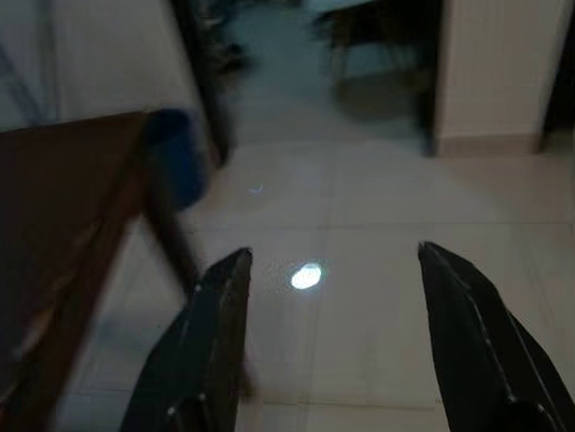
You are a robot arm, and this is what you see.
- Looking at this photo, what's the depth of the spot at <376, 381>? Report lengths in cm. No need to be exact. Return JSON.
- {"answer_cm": 89}
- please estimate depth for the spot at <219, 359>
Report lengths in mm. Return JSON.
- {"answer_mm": 76}
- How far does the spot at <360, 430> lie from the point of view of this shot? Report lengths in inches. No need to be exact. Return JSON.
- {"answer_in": 33}
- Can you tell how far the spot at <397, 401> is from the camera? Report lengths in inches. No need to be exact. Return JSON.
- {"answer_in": 34}
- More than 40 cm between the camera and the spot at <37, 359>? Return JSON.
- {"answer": false}
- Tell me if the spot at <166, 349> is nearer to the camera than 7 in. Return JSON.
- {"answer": true}
